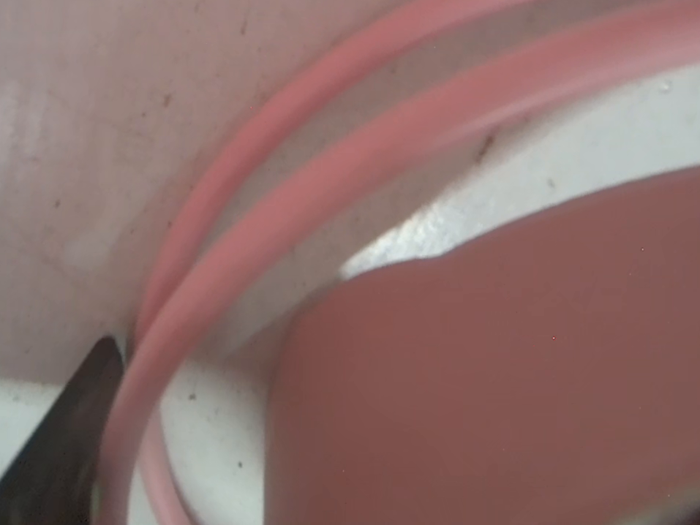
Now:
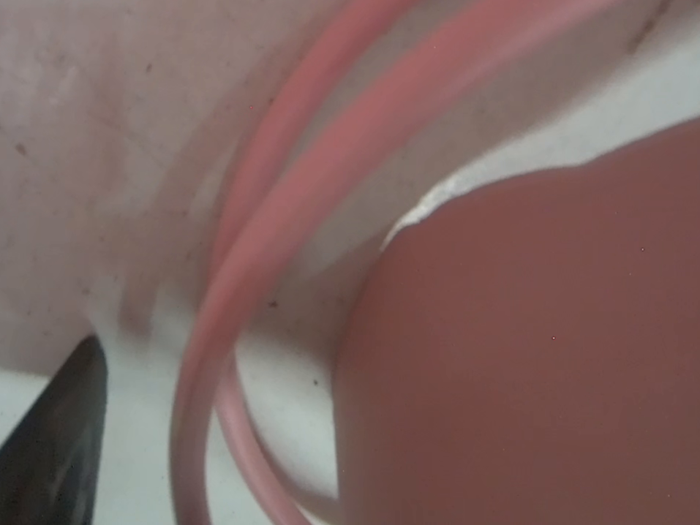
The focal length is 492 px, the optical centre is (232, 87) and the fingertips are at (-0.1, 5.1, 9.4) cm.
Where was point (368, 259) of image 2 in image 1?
[277, 337]
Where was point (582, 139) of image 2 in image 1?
[445, 233]
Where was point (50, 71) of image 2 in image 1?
out of view
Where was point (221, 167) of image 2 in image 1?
[132, 282]
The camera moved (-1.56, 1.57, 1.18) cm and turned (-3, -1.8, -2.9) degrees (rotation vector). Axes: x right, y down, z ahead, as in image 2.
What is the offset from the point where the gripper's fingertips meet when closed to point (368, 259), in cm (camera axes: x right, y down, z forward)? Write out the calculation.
Match in image 1: (277, 337)
Lens distortion: small
Without the rotation = (277, 337) rotated by (3, 1.8, 2.9) degrees = (280, 308)
Shift in x = 280 - 368 = -88 px
Pixels from centre = 280 - 232 = 48 px
Depth = (focal length × move right - pixels from centre × move ahead) / shift = (492 × (-1.56) - 48 × 1.18) / (-88) = (-767.52 - 56.64) / (-88) = -824.16 / (-88) = 9.4 cm
Right of the camera ≈ 2.6 cm
Down from the camera ≈ 3.1 cm
From the fingertips = (right, down, depth) - fingertips = (2.6, 3.1, 9.4) - (-0.1, 5.1, 9.4) = (2.7, -2.0, 0.0) cm
Would the fingertips close on that exact spot? no
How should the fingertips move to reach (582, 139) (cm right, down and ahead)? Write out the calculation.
Match in image 1: (445, 233)
Lens distortion: small
Without the rotation = (445, 233) rotated by (3, 1.8, 2.9) degrees = (453, 218)
Shift in x = 453 - 582 = -129 px
Pixels from centre = 453 - 232 = 221 px
Depth = (focal length × move right - pixels from centre × move ahead) / shift = (492 × (-1.56) - 221 × 1.18) / (-129) = (-767.52 - 260.78) / (-129) = -1028.3 / (-129) = 8.0 cm
Right of the camera = (x - centre x) × depth / focal length = (582 - 232) × 8.0 / 492 = 5.7 cm
Down from the camera = (y - centre y) × depth / focal length = (139 - 87) × 8.0 / 492 = 0.8 cm
From the fingertips = (right, down, depth) - fingertips = (5.7, 0.8, 8.0) - (-0.1, 5.1, 9.4) = (5.8, -4.3, -1.4) cm
Would the fingertips close on that exact spot? no
